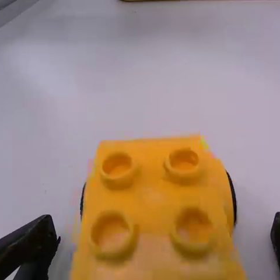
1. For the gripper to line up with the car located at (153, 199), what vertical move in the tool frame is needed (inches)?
up by 1.0 inches
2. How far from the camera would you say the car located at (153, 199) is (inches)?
2.8 inches
